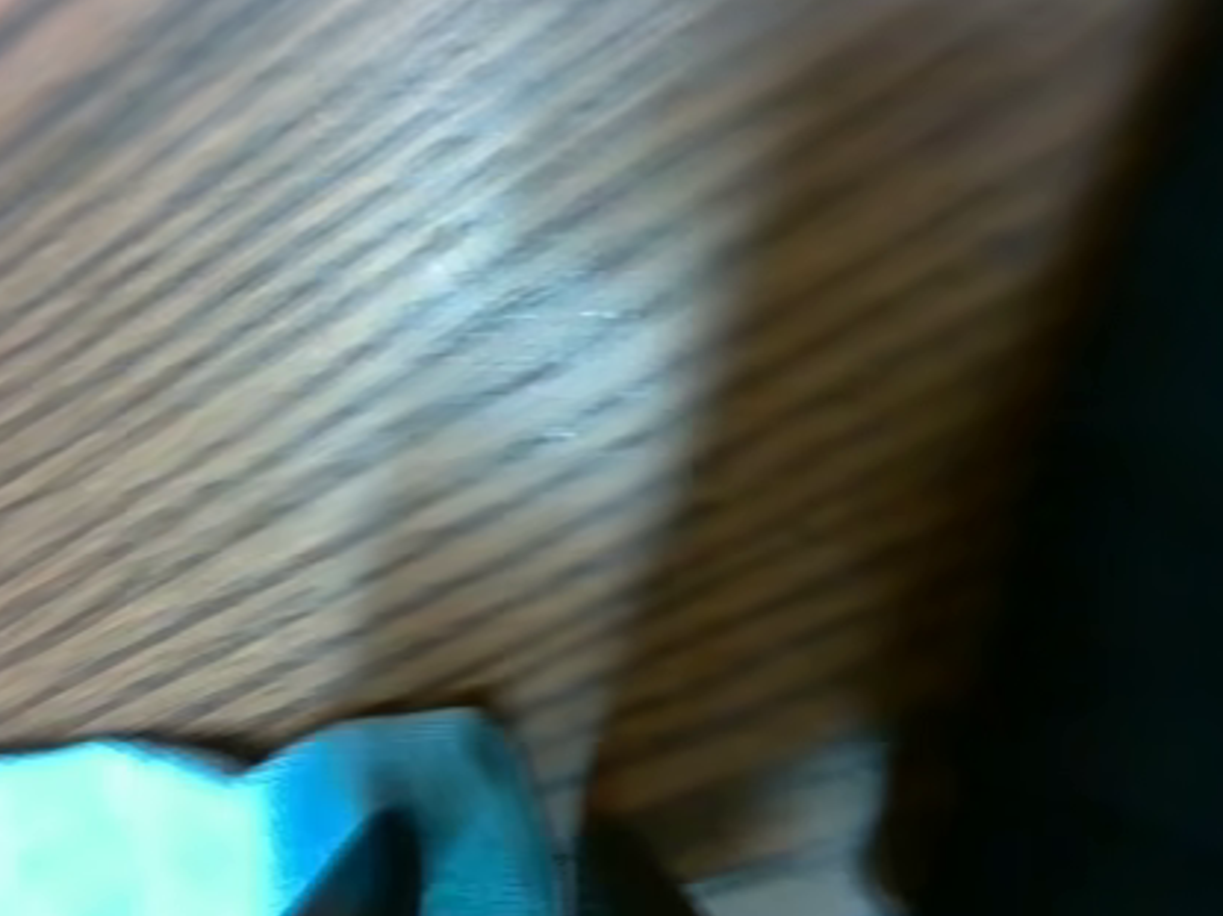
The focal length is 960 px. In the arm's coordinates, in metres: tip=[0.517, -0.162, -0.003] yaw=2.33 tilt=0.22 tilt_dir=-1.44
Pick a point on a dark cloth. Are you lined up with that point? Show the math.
Dark cloth: at (1189, 888)
Where the gripper would land: (493, 865)
Error right in the image: about 0.055 m
Error up in the image: about 0.014 m (as if seen from straight overhead; perspective puts the point's pixel below the landing spot)
Image right, in the arm's axes = (cos(yaw), sin(yaw)) = (cos(2.33), sin(2.33)) = (-0.688, 0.725)
Image up, in the arm's axes = (-sin(yaw), cos(yaw)) = (-0.725, -0.688)
Move = error right * image right + error up * image up = 0.055 * (-0.688, 0.725) + 0.014 * (-0.725, -0.688) = (-0.048, 0.030) m
New position = tip + move = (0.517, -0.162) + (-0.048, 0.030) = (0.469, -0.132) m
Distance to move = sqrt((-0.048)^2 + 0.030^2) = 0.057 m
Lined up (within 0.02 m)? 0.057 >= 0.02, so no
